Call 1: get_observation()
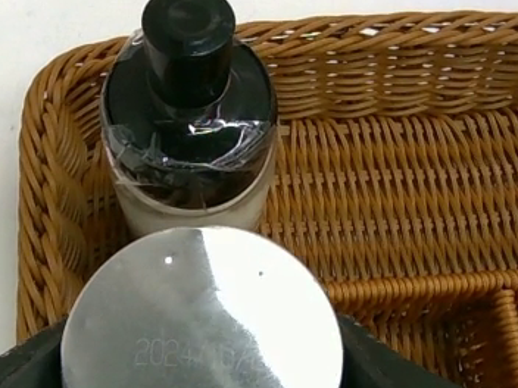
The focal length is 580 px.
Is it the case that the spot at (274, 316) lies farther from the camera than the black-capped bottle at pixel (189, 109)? No
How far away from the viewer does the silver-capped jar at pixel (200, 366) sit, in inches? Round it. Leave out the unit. 4
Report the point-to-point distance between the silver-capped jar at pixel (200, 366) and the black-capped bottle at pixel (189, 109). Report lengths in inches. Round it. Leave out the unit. 3
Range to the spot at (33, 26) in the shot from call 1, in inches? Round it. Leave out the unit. 13
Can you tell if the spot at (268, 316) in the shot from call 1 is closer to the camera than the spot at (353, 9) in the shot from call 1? Yes
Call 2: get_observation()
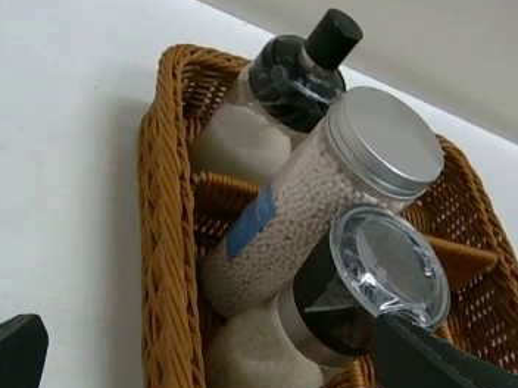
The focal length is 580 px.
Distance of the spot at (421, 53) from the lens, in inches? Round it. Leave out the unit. 27
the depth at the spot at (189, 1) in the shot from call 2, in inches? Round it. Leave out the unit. 22
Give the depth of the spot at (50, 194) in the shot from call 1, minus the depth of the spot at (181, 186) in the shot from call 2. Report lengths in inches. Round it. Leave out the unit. -4
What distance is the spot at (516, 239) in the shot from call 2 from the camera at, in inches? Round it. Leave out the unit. 24
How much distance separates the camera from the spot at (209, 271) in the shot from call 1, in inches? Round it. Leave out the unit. 5
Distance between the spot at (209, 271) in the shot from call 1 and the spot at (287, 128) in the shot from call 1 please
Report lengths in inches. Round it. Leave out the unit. 8
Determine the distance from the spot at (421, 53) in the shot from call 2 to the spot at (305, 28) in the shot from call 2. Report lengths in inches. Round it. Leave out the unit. 6
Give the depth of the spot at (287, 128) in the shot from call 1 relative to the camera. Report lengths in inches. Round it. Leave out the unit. 12
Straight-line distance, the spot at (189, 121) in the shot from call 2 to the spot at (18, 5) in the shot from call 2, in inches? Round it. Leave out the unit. 6
